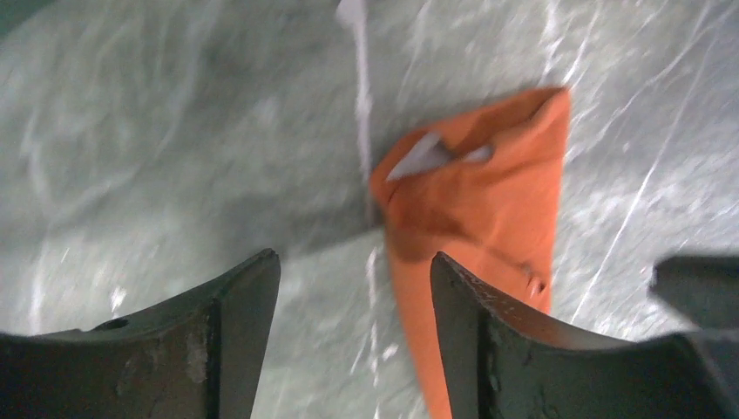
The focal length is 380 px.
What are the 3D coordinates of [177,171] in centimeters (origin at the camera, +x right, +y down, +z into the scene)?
(-6.6, -1.4, 13.0)

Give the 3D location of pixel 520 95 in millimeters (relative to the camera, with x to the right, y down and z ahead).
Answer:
(70, -53, 172)

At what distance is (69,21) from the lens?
0.346ft

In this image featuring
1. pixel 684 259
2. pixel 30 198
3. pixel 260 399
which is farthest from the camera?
pixel 260 399

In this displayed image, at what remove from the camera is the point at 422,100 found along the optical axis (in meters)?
0.156

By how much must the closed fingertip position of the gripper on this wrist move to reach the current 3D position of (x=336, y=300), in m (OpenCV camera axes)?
(-0.009, 0.024, 0.026)

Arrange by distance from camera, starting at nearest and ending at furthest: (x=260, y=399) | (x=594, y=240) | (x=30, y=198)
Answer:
1. (x=30, y=198)
2. (x=260, y=399)
3. (x=594, y=240)

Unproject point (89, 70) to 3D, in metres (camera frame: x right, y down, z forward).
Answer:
(-0.083, -0.042, 0.111)

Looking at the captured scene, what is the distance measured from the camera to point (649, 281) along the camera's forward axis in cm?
27.8

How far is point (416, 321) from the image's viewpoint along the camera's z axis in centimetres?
18.6

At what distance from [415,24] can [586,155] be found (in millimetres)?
126

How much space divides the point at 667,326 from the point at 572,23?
0.285 m

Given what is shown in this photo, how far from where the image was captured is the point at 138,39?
0.113 meters

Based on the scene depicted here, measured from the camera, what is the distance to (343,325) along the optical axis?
182 millimetres

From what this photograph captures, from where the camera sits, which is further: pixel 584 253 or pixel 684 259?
pixel 584 253

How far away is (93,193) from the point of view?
0.123 m

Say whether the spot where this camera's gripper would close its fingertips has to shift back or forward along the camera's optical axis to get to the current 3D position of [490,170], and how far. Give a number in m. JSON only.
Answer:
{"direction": "forward", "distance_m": 0.023}

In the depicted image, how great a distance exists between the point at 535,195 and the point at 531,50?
0.069 m

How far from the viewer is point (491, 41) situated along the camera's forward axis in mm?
159

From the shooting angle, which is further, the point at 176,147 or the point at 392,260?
the point at 392,260

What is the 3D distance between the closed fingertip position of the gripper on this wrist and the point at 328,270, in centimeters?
2.3

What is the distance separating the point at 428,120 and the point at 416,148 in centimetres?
1.4

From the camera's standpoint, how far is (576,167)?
0.206 metres

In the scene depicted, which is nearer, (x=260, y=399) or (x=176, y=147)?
(x=176, y=147)

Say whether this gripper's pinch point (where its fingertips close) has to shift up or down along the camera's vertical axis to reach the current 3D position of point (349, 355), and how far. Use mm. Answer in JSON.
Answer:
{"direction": "down", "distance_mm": 55}

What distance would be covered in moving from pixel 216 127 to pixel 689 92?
263 millimetres

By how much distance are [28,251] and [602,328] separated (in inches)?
13.12
